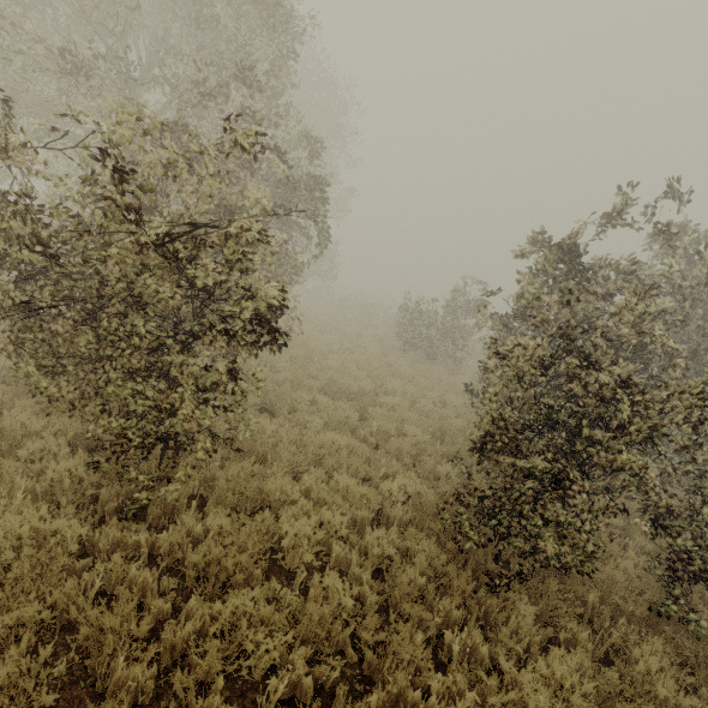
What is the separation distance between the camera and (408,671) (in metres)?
3.48

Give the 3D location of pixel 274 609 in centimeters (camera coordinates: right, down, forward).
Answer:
(-84, 268, 404)

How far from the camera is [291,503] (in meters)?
5.75

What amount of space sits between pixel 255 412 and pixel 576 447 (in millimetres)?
5520

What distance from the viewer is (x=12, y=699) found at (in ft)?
9.17

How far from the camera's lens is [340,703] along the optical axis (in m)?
3.11

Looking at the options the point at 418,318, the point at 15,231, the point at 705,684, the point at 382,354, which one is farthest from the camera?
the point at 418,318

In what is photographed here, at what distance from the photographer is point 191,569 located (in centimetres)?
387

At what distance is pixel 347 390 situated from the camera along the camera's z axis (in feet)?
33.3

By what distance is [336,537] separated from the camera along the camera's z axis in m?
5.04

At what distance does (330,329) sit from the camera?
63.3 feet

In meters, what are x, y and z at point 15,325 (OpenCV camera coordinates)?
(-3.72, -0.31, 4.13)

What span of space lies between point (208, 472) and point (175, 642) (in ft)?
7.92

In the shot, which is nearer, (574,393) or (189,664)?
(189,664)

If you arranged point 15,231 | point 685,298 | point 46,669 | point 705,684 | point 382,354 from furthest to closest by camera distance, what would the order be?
point 382,354, point 685,298, point 705,684, point 15,231, point 46,669

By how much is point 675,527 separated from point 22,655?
7590 millimetres

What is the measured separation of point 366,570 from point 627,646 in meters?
3.42

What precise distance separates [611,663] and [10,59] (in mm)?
12369

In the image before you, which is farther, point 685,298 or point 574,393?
point 685,298

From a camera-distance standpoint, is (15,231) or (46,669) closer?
(46,669)

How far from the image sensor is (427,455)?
8.94 m

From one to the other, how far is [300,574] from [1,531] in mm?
3012

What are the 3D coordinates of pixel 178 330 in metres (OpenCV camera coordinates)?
(-1.95, -0.26, 4.20)
